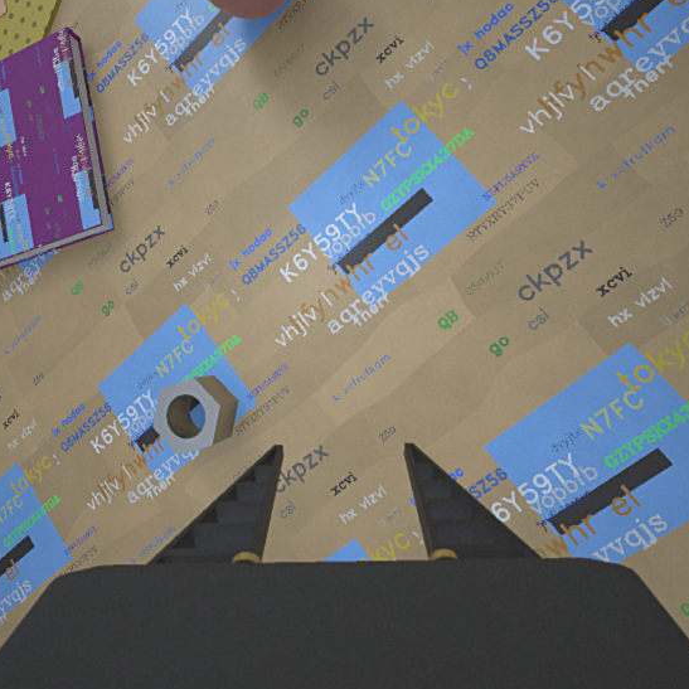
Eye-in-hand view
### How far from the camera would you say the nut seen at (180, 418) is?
21.2 centimeters

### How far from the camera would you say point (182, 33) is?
22.7 centimeters

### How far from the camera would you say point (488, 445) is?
18.3 centimeters

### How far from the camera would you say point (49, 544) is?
24.3 centimeters

